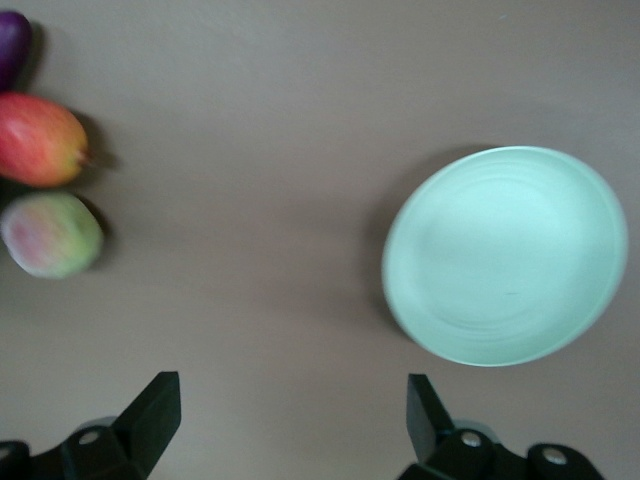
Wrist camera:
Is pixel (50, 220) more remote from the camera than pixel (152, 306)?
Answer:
No.
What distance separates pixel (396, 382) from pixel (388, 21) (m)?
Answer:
0.369
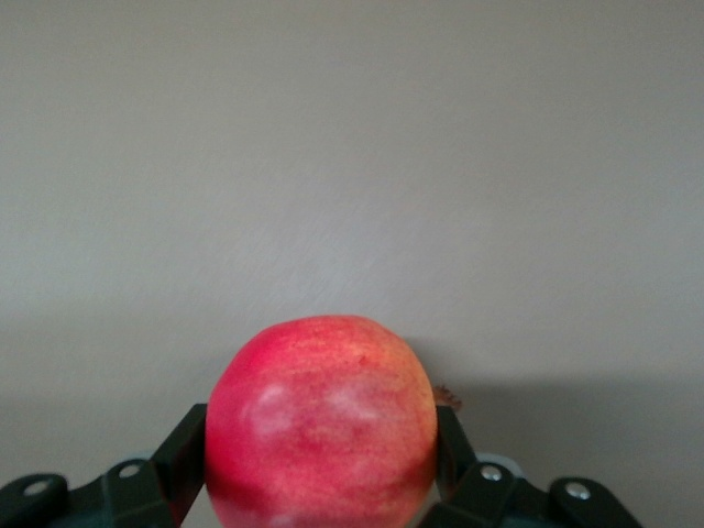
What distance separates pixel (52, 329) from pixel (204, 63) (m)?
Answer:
0.178
